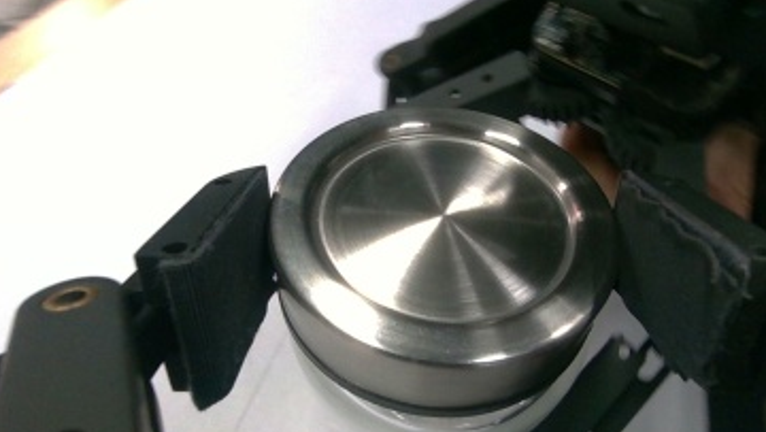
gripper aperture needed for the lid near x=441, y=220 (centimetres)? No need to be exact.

7

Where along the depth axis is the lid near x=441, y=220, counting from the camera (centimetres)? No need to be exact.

10

